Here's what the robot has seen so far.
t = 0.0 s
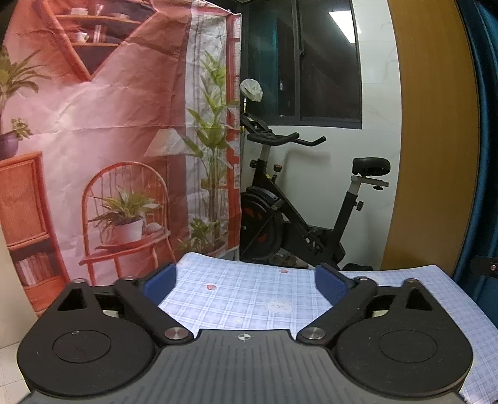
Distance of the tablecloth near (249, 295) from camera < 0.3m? nope
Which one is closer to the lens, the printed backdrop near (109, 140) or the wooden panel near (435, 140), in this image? the wooden panel
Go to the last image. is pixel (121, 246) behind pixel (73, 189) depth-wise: yep
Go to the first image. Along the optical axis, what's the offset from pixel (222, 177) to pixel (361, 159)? -0.341m
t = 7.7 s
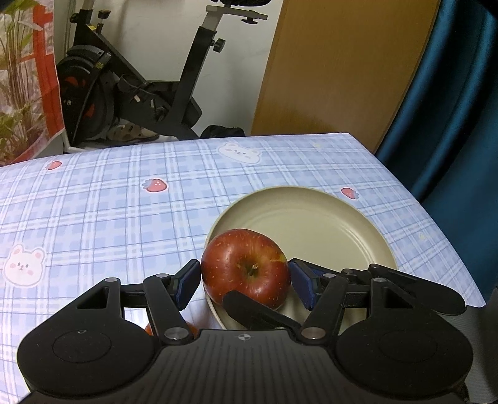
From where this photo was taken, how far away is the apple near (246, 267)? 0.145m
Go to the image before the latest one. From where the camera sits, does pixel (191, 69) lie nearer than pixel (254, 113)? yep
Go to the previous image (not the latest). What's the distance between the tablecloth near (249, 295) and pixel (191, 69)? 1.006m
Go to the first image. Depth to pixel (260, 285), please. 0.610m
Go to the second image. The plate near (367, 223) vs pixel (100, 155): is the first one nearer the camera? yep
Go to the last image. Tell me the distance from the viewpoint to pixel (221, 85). 1.021m
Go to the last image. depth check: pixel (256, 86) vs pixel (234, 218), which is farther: pixel (256, 86)
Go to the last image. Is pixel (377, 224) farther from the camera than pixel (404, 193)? nope
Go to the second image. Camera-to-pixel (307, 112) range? 0.478m
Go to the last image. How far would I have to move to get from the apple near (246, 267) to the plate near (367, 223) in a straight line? 0.174m
